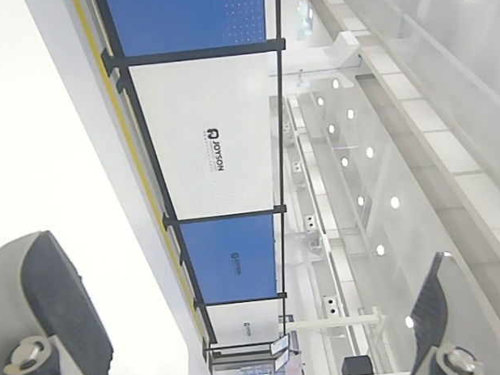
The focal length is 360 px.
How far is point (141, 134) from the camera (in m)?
2.516
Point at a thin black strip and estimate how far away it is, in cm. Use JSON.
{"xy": [267, 46], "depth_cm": 208.4}
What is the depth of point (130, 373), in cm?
57.5
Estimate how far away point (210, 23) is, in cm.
209.6
